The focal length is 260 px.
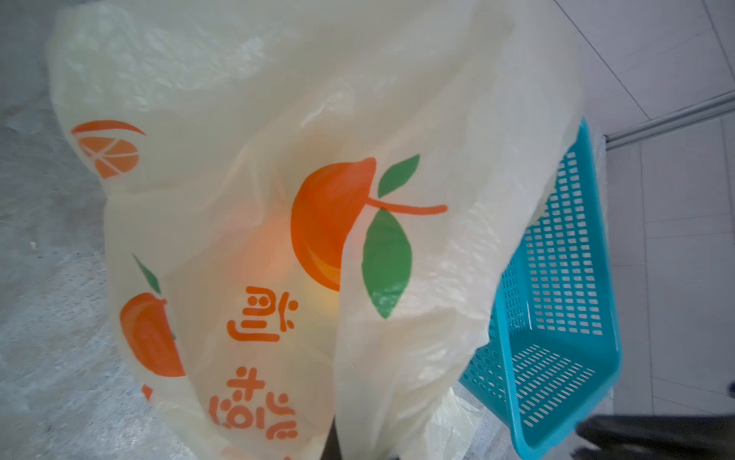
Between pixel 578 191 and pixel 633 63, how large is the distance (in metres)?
0.37

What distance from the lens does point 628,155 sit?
67.8cm

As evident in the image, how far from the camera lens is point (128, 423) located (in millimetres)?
187

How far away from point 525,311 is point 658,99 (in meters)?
0.58

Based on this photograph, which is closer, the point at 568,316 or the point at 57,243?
the point at 57,243

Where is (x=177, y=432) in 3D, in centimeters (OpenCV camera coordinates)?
(-12.6, 12.5, 17.8)

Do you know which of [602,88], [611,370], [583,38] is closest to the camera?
[611,370]

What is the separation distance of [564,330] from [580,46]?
503mm

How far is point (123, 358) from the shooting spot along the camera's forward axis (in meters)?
0.19

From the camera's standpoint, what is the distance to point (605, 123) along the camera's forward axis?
0.66 metres

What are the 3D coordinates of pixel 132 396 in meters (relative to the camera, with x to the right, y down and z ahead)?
(-0.168, 0.108, 0.189)

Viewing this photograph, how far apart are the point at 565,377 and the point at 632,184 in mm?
633

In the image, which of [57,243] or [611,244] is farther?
[611,244]

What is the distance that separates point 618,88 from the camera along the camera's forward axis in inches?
22.15

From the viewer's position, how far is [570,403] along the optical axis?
0.970 feet

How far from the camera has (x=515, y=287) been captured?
1.383 feet

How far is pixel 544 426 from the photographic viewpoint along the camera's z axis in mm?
256
